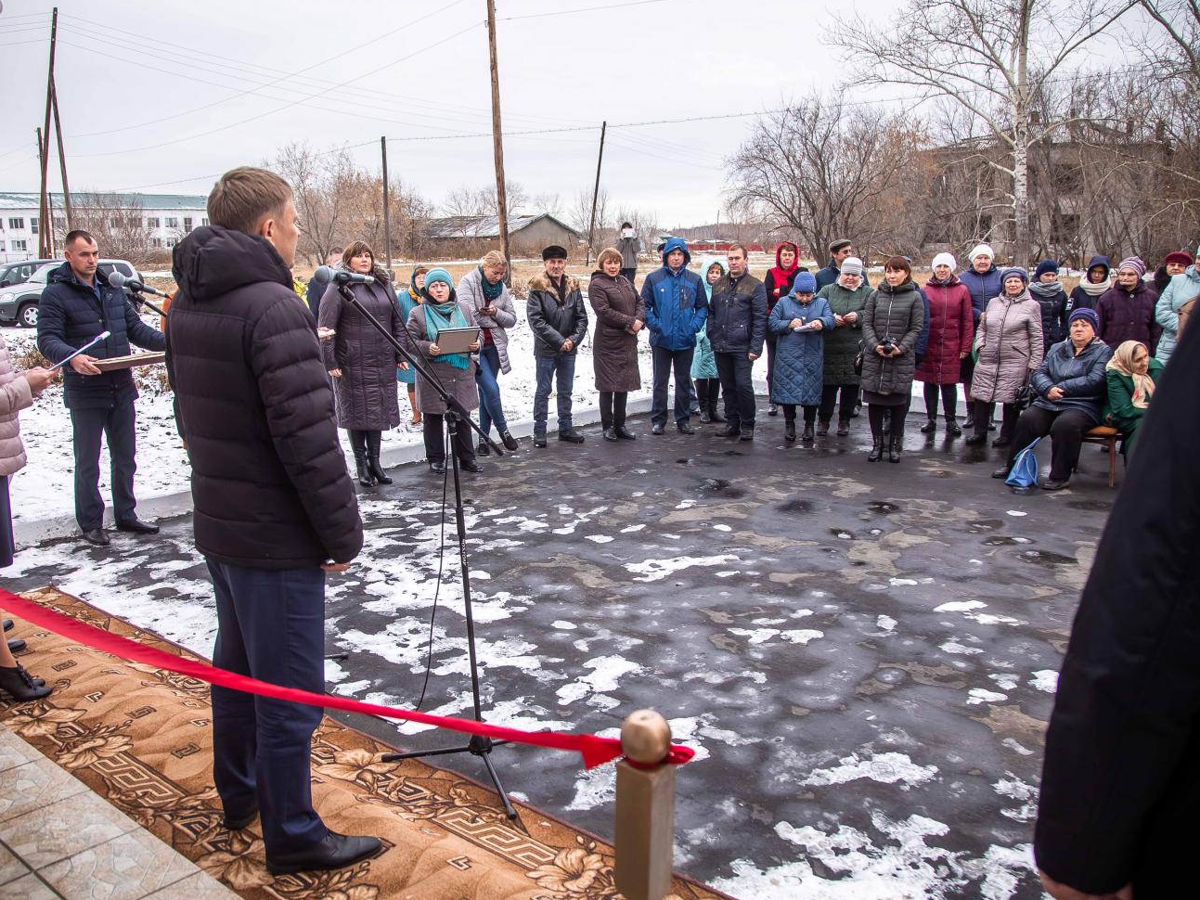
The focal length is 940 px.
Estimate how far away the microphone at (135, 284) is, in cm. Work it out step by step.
Opposite edges: (109, 273), (167, 298)
Real size across the view ≈ 33.7 cm
Apparent size = √((167 − 109)² + (298 − 273)²) = 63 px
Distance = focal length × real size / apparent size = 940 × 33.7 / 63 = 502.8 cm
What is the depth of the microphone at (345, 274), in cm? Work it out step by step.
Opposite edges: (312, 279), (375, 276)
Real size across the view ≈ 23.0 cm
Apparent size = √((375 − 312)² + (279 − 276)²) = 63 px
Distance = focal length × real size / apparent size = 940 × 23.0 / 63 = 343.2 cm
